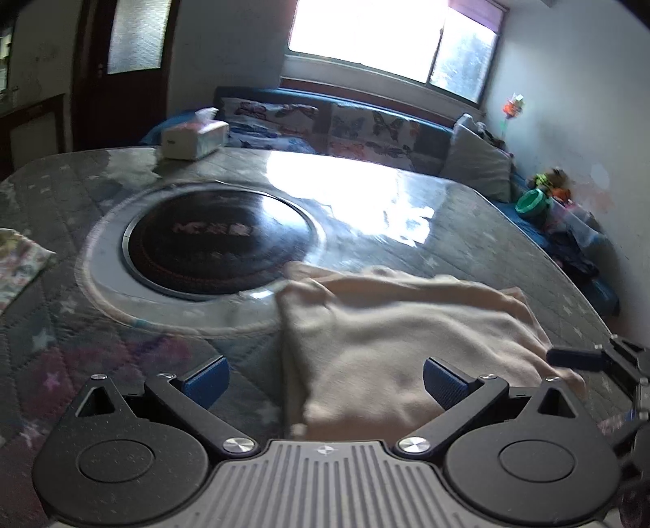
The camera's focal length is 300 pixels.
How far away does the surface at (213, 58) sit from the point where this was shot? Reply in plain English.
From where the picture was taken, the surface at (213, 58) is about 1.46 meters away.
does the camera sit more than 3 meters from the surface at (317, 69)
No.
The surface at (269, 120) from the surface at (228, 513), distance? Reply in plain English.
The vector from the surface at (269, 120) to the surface at (228, 513) has a length of 1.91 meters.
Estimate how far the surface at (147, 268) lies from the surface at (446, 45) in the physical scene. Reply in plain English.
The distance of the surface at (446, 45) from the surface at (147, 268) is about 3.31 meters.
Range to the surface at (228, 513)? Reply in plain English.
From where the picture was taken, the surface at (228, 513) is about 0.04 meters away.
Which is closest to the camera between the surface at (269, 120) and the surface at (446, 45)? Reply in plain English.
The surface at (269, 120) and the surface at (446, 45) differ in depth, and the closer of them is the surface at (269, 120).
camera to the surface at (125, 105) distance pls
Reply in plain English.
Looking through the camera, the surface at (125, 105) is about 1.60 meters away.
What's the camera's distance to the surface at (147, 268)? Reply in plain English.
The surface at (147, 268) has a depth from the camera of 0.26 meters.
